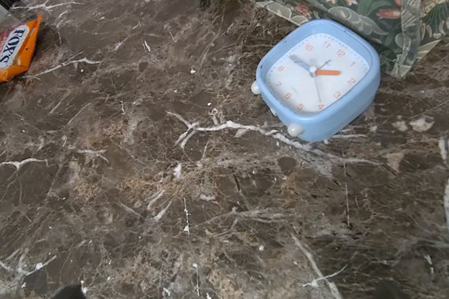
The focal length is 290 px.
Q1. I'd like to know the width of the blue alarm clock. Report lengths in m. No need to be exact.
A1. 0.09m

